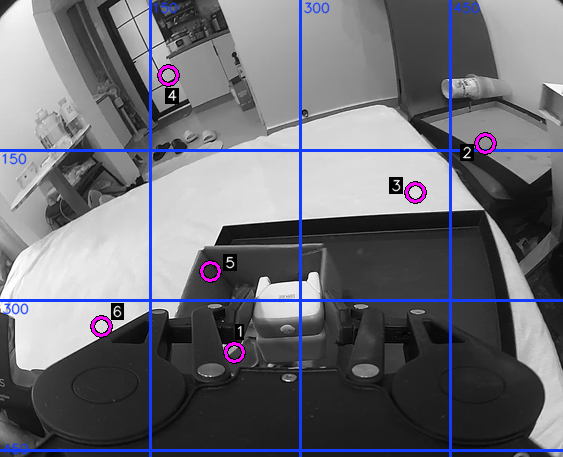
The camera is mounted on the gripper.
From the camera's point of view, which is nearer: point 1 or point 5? point 1
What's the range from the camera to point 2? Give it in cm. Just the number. 46.3
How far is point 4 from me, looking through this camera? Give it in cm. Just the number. 256.3
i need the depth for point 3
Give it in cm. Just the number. 40.6
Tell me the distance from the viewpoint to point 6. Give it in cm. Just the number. 40.7
